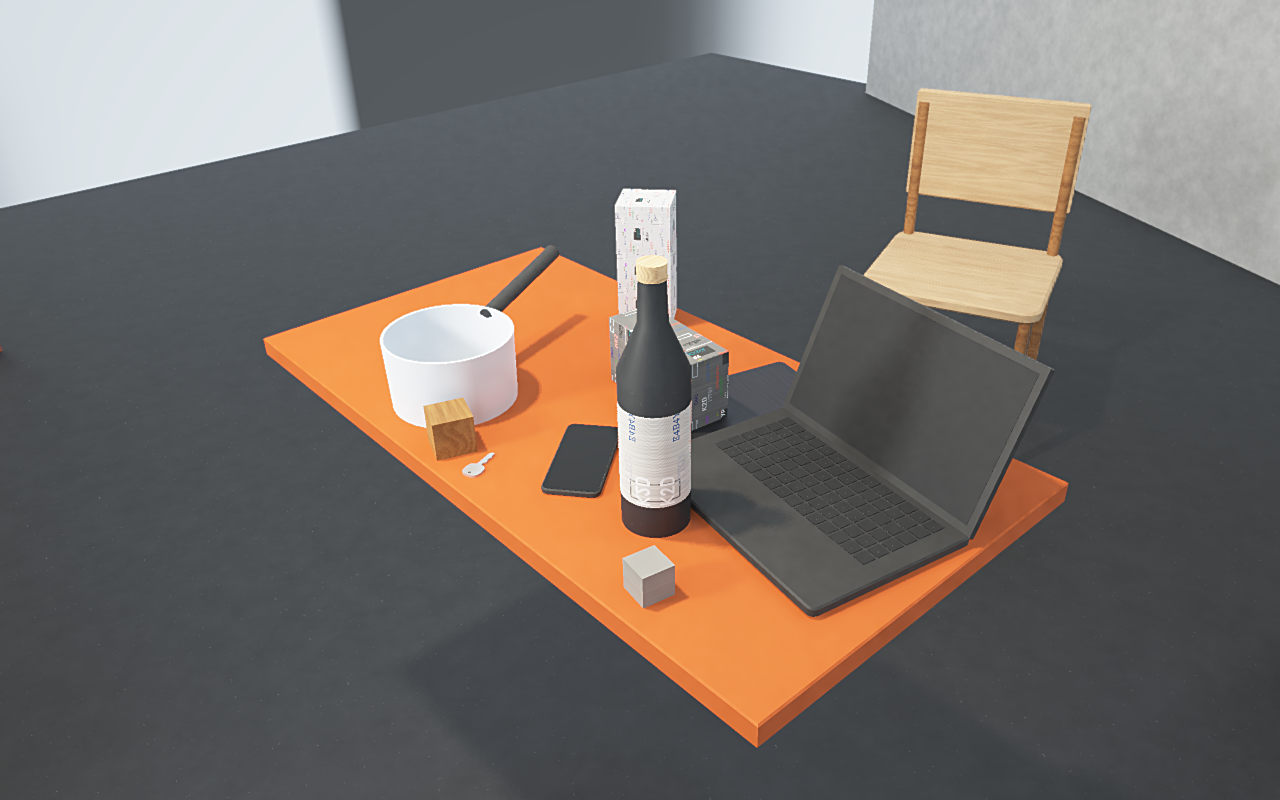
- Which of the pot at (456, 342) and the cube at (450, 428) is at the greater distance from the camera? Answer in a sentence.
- Of the pot at (456, 342) and the cube at (450, 428), the one sitting further away is the pot.
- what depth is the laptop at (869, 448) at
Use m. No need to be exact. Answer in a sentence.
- The depth at the laptop at (869, 448) is 1.1 m.
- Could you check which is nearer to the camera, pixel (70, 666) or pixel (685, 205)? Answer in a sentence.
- In this photo, of pixel (70, 666) and pixel (685, 205), the one closer to the camera is pixel (70, 666).
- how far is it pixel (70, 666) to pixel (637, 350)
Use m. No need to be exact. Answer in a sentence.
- The real-world distance between pixel (70, 666) and pixel (637, 350) is approximately 1.7 m.
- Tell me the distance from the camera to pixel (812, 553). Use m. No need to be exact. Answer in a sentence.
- The distance from the camera to pixel (812, 553) is 1.0 m.
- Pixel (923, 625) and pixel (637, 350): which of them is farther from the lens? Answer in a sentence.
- Comparing how far pixel (923, 625) and pixel (637, 350) are from the camera, the farther is pixel (923, 625).
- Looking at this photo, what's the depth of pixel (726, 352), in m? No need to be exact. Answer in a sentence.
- The estimated depth of pixel (726, 352) from the camera is 1.2 m.
